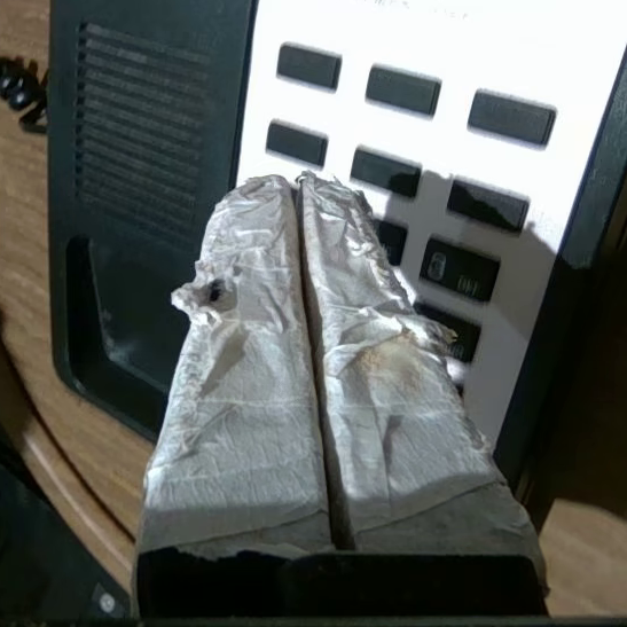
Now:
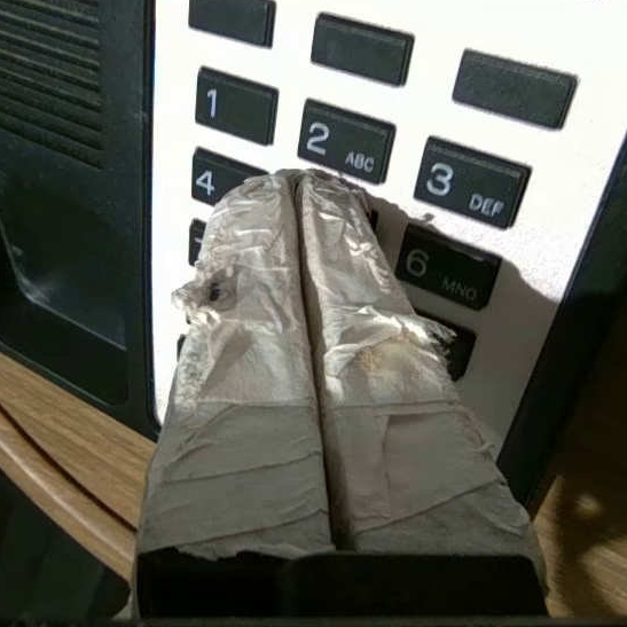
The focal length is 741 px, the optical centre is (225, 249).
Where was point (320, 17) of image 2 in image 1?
[358, 150]
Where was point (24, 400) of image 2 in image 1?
[89, 454]
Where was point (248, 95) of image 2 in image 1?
hidden
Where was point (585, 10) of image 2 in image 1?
[532, 157]
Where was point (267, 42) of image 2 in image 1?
[320, 165]
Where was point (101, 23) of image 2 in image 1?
[200, 146]
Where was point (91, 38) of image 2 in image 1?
[191, 157]
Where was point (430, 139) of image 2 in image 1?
[431, 238]
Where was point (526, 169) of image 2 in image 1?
[496, 261]
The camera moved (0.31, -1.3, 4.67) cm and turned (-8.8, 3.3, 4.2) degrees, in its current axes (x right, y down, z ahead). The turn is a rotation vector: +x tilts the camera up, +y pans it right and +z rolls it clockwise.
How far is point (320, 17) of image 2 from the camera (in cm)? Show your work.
Match in image 1: (358, 150)
Lens distortion: small
Without the rotation = (358, 150) rotated by (8.8, -3.3, -4.2) degrees = (306, 24)
Disparity in x = 306 - 320 = -14 px
Pixels from centre = 306 - 225 = 81 px
Depth = (focal length × move right - pixels from centre × move ahead) / disparity = (741 × 0.31 - 81 × 4.67) / (-14) = (229.71 - 378.27) / (-14) = -148.56 / (-14) = 10.6 cm
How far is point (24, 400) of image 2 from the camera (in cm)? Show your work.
Match in image 1: (89, 454)
Lens distortion: small
Without the rotation = (89, 454) rotated by (8.8, -3.3, -4.2) degrees = (60, 348)
Disparity in y = 348 - 400 = -52 px
Pixels from centre = 348 - 249 = 99 px
Depth = (focal length × move down - pixels from centre × move ahead) / disparity = (741 × (-1.3) - 99 × 4.67) / (-52) = (-963.3 - 462.33) / (-52) = -1425.63 / (-52) = 27.4 cm
